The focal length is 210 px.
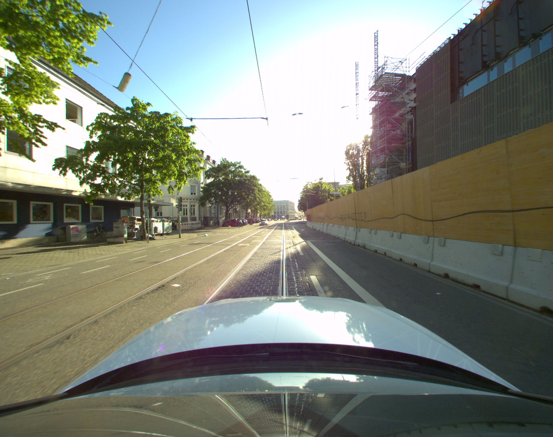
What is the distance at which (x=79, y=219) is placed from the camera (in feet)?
50.3

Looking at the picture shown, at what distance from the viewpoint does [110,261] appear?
786cm

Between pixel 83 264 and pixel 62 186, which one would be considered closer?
pixel 83 264

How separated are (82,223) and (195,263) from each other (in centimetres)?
1447

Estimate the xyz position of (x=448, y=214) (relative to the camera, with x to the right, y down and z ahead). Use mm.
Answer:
(4371, -66, 5365)

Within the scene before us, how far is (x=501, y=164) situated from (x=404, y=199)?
3186 millimetres

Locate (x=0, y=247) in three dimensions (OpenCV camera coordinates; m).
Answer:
(-14.86, 1.58, 11.00)

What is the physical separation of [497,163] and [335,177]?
101 feet

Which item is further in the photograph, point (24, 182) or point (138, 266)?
point (24, 182)

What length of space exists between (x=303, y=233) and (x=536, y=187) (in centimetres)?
1742

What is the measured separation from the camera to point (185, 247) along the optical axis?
11527mm

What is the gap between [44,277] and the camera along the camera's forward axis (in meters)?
5.77

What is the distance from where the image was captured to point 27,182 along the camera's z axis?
12177 millimetres

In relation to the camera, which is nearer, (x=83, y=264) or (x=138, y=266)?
(x=138, y=266)

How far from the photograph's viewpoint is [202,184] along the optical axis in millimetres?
38845

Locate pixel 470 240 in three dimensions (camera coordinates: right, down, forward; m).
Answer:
(4.40, 0.54, 4.78)

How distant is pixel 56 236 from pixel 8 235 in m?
2.31

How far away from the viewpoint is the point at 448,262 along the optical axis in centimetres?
532

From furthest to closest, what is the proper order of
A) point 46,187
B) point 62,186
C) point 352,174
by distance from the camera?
point 352,174 > point 62,186 > point 46,187

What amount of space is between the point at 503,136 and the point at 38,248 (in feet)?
61.4

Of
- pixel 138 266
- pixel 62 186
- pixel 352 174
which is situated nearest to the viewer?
pixel 138 266

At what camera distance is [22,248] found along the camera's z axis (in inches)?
418

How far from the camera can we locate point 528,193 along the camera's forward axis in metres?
3.60
